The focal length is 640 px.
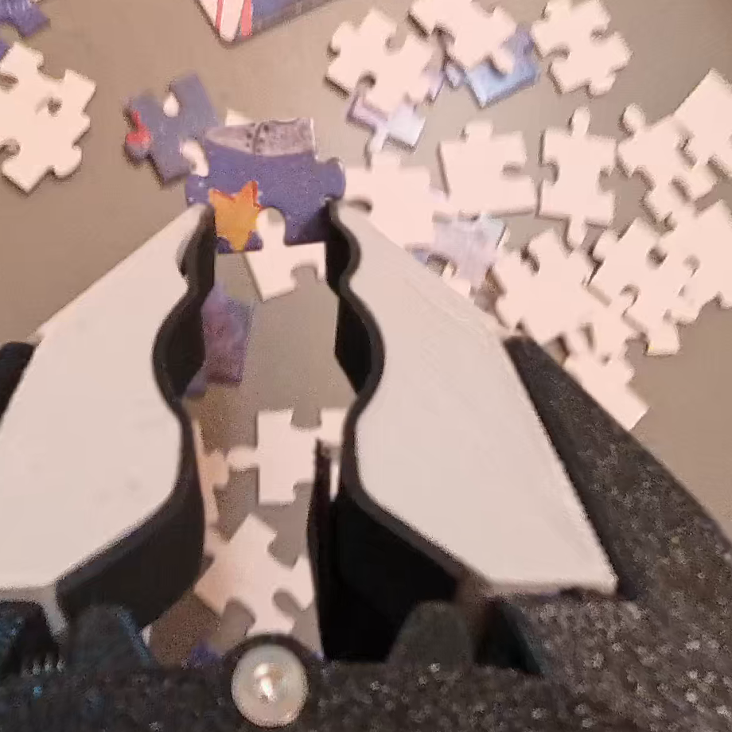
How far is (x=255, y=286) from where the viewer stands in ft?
0.684

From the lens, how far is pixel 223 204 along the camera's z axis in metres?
0.147

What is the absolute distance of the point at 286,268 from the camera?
0.210 metres

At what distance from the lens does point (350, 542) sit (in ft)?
0.259

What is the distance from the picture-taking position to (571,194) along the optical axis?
238 mm

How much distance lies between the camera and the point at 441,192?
22.6 cm

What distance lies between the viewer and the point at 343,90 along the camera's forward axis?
219 mm

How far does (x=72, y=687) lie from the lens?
53mm
